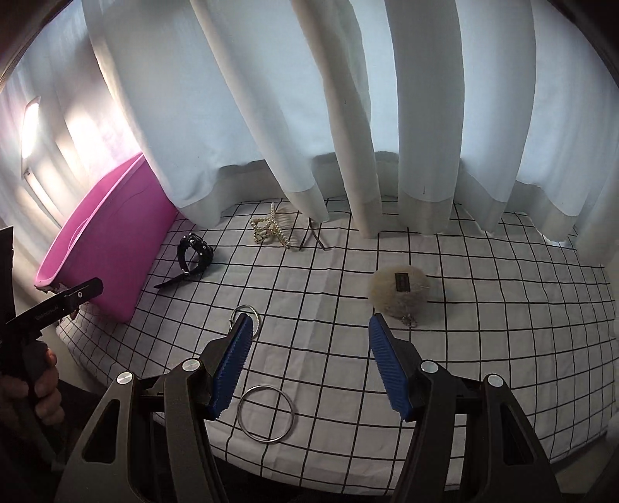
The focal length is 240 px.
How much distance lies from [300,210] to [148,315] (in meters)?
0.337

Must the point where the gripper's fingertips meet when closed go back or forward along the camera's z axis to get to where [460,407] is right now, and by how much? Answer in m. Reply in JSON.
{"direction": "back", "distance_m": 0.070}

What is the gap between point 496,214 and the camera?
0.276 metres

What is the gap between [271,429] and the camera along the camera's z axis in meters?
0.221

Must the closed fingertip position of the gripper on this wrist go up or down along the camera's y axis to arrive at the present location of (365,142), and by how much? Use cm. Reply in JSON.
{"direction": "up", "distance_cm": 17.1}

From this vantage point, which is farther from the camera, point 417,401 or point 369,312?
point 369,312

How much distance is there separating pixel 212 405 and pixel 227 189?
467mm

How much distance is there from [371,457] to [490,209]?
1.213 ft

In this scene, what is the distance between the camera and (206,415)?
0.198 ft

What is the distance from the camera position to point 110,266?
30.9 cm

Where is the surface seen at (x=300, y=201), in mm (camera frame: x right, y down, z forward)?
(-14, -97, 363)

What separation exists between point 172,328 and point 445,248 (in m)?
0.446

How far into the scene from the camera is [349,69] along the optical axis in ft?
0.576

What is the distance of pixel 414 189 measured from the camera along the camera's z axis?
0.283 m

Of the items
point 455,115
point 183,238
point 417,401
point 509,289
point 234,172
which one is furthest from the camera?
point 234,172

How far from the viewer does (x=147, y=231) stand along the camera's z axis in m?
0.411

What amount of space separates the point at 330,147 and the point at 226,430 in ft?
1.440

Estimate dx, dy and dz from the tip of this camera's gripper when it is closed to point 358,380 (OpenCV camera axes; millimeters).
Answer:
(54, 96, 110)

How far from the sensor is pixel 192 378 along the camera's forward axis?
67mm

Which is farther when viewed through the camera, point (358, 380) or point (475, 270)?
point (475, 270)

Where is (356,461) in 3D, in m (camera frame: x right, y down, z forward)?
(0.050, 0.211, 0.182)

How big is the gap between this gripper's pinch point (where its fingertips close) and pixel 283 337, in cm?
17.3

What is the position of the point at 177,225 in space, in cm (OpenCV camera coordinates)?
(-31.0, -8.9, 49.2)

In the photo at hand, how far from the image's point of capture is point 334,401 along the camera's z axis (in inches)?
9.07

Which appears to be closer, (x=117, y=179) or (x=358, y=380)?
(x=358, y=380)

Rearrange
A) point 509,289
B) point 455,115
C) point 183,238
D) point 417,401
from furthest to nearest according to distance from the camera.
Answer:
point 183,238 > point 509,289 > point 455,115 > point 417,401

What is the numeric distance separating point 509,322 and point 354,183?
0.282 metres
